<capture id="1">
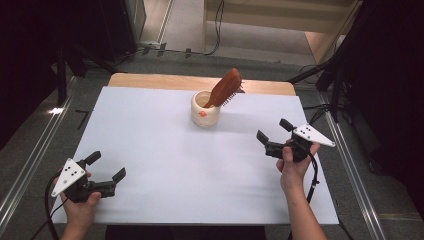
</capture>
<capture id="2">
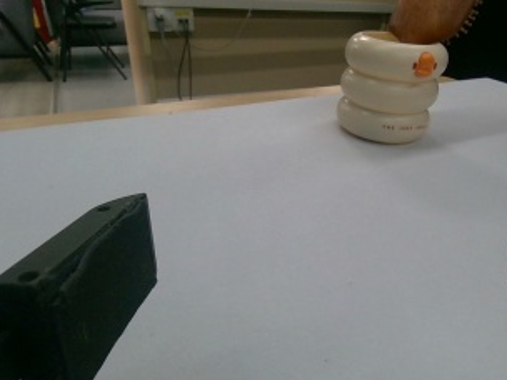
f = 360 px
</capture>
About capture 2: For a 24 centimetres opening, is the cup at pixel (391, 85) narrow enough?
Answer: yes
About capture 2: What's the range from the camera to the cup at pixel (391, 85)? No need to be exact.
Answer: 35 centimetres
